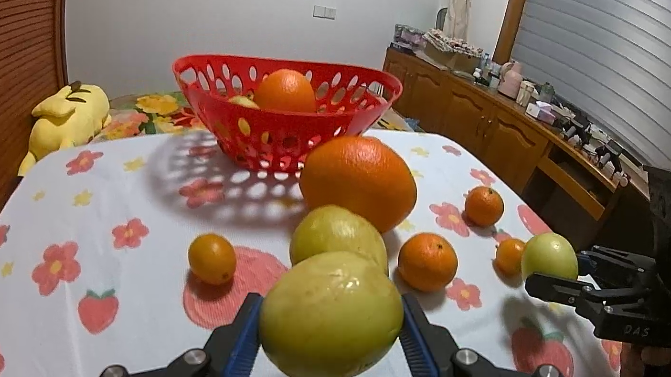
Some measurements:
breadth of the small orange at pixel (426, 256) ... 1.7 inches
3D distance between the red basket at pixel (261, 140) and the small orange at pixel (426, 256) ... 6.4 inches
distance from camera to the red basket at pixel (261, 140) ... 9.3 inches
